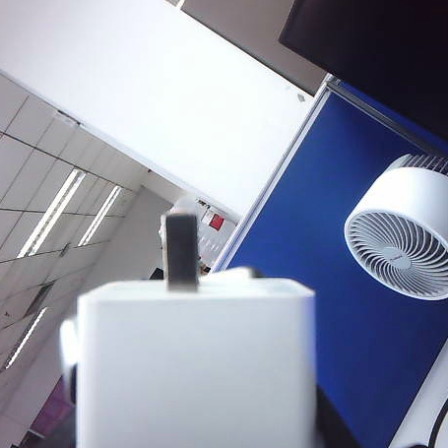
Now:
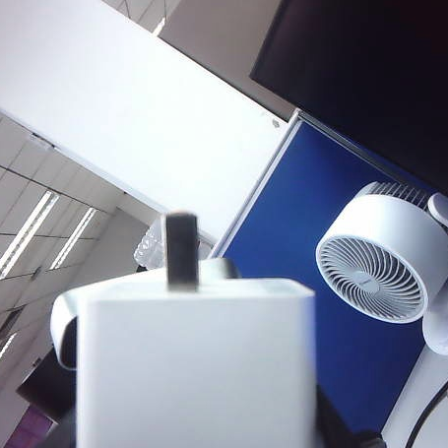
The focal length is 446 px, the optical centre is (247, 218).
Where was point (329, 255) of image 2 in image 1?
[358, 230]
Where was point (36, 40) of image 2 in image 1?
[60, 16]
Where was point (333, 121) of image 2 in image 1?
[367, 88]
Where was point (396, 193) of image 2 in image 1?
[430, 165]
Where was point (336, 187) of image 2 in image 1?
[365, 160]
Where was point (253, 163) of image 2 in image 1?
[278, 139]
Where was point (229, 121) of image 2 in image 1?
[254, 96]
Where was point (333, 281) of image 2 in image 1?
[361, 256]
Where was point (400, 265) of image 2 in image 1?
[434, 240]
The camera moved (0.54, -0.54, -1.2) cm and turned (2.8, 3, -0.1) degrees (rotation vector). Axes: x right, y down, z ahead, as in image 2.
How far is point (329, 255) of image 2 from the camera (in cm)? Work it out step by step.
In image 1: (358, 230)
Lens distortion: small
Without the rotation = (358, 230) rotated by (-2.8, -3, 0.1) degrees = (334, 252)
Disparity in x = 334 − 329 = 5 px, too small to triangulate
Estimated depth ≈ 68.2 cm
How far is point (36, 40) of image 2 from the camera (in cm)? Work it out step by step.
In image 1: (60, 16)
Lens distortion: small
Without the rotation = (60, 16) rotated by (-2.8, -3, 0.1) degrees = (37, 37)
Disparity in y = 37 − 40 = -3 px, too small to triangulate
Estimated depth ≈ 158.7 cm
